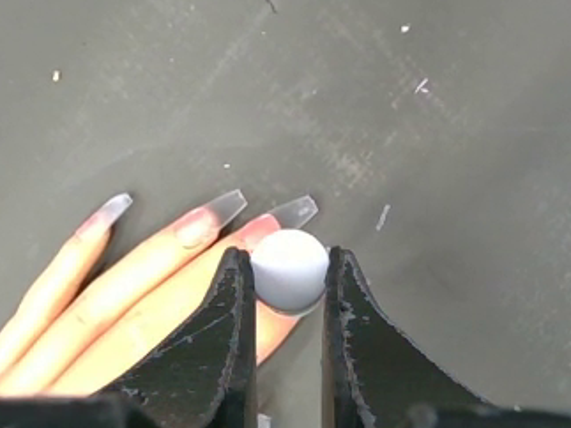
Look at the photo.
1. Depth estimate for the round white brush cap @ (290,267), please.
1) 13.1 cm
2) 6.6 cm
1
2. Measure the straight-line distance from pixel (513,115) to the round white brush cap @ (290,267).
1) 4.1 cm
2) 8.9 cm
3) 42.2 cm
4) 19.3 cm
2
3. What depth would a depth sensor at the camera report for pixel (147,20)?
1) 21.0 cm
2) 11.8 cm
1
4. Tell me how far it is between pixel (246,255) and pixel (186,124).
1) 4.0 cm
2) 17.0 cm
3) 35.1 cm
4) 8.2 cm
4
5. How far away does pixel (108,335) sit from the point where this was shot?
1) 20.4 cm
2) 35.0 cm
1
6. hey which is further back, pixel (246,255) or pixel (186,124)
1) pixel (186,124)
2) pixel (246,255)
1
